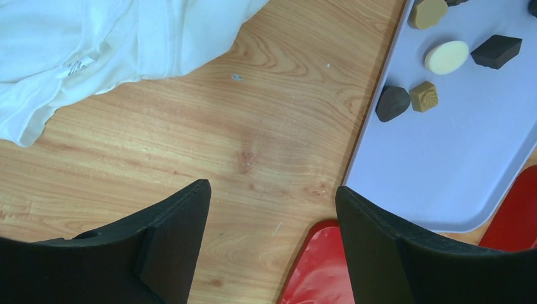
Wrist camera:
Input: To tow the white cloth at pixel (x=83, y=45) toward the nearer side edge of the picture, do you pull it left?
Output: yes
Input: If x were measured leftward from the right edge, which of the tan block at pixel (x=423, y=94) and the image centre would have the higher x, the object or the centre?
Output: the centre
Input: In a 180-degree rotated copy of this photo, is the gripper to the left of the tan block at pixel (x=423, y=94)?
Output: no
